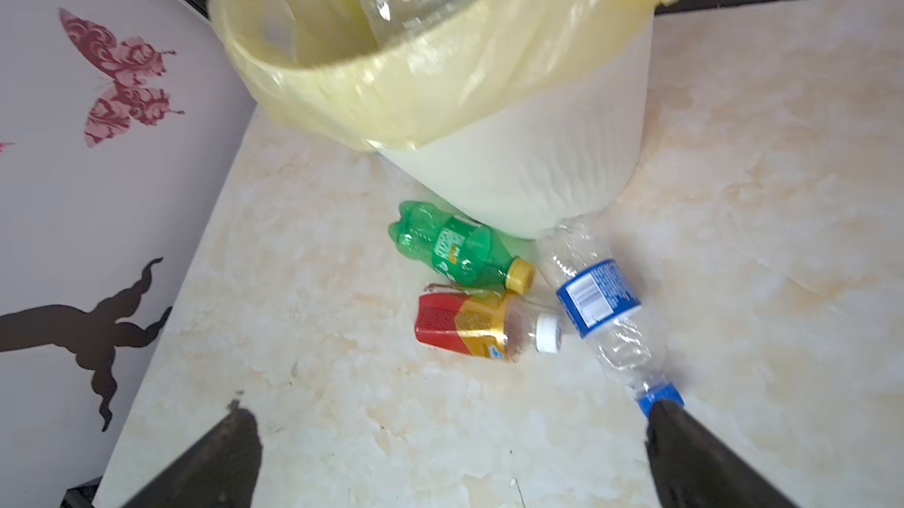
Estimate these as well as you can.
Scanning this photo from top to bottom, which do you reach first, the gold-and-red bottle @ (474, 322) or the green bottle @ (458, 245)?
the green bottle
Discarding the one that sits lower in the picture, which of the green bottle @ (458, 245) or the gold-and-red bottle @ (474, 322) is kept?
the green bottle
